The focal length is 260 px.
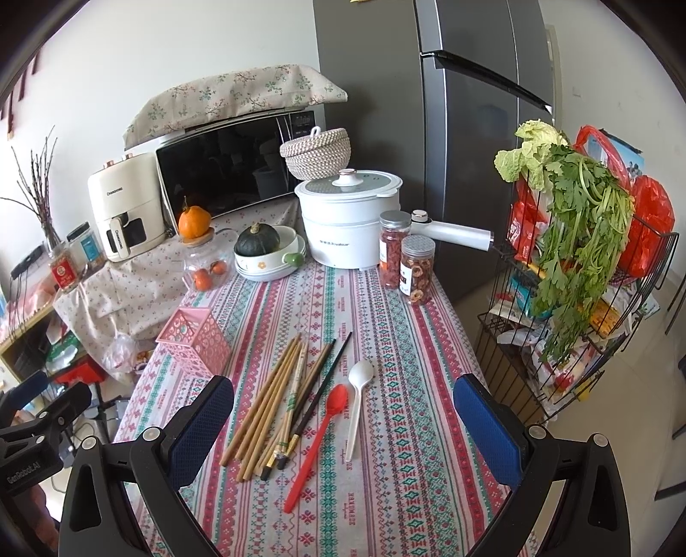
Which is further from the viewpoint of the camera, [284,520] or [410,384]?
[410,384]

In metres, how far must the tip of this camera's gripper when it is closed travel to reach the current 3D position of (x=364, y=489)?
0.207

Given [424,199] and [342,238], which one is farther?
[424,199]

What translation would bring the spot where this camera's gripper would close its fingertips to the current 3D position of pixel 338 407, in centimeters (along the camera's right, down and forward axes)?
(-1.0, 10.2, 19.7)

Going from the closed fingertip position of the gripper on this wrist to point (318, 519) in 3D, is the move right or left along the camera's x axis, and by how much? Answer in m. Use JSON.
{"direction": "left", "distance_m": 0.030}

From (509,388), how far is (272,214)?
0.789 m

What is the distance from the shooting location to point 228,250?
1.918 ft

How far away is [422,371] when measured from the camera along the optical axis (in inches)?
14.31

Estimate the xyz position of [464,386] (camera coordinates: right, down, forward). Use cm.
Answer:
(4.9, 3.5, 9.6)

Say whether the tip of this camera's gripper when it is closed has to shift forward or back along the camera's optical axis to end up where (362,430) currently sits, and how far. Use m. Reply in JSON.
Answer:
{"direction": "forward", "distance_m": 0.172}

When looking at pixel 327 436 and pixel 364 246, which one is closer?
pixel 327 436

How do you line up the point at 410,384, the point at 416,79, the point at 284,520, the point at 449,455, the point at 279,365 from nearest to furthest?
the point at 284,520 → the point at 449,455 → the point at 410,384 → the point at 279,365 → the point at 416,79

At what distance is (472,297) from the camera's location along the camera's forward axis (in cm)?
92.9

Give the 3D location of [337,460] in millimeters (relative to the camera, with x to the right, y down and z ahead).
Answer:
(-9, 188, 273)

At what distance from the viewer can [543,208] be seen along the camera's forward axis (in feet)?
1.004

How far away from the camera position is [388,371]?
1.223 ft

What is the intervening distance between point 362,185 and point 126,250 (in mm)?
630

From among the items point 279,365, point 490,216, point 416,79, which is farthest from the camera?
point 490,216

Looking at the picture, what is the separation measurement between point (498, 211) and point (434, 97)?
0.466m

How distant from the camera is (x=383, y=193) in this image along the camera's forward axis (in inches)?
17.95

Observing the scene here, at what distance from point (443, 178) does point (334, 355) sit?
0.486 metres

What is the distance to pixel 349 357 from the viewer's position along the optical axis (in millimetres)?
401

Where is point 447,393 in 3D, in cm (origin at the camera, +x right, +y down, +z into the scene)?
(14.1, 12.5, 32.7)

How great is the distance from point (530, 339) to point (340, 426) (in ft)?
1.197

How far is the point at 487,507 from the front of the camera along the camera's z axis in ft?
0.634

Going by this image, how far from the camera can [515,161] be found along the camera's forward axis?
0.282 metres

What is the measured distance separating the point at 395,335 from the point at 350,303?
113mm
